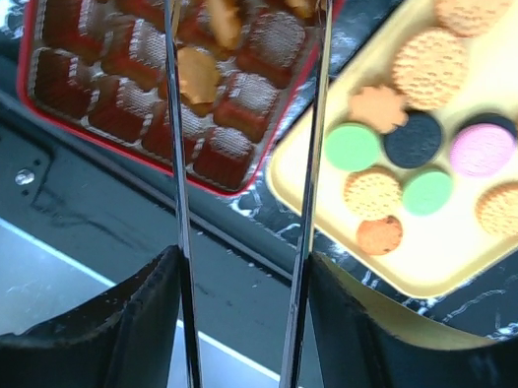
In the camera view, which way is the round green cookie located at (x=354, y=145) from the pink cookie located at (x=483, y=149): left or right?
Answer:
left
Looking from the yellow tray located at (x=445, y=248) in the image, is the round green cookie located at (x=354, y=145) up or down?
Answer:
up
in this photo, which way does the round green cookie located at (x=354, y=145) have to slide to end up at the yellow tray located at (x=445, y=248): right or left?
Answer:
right
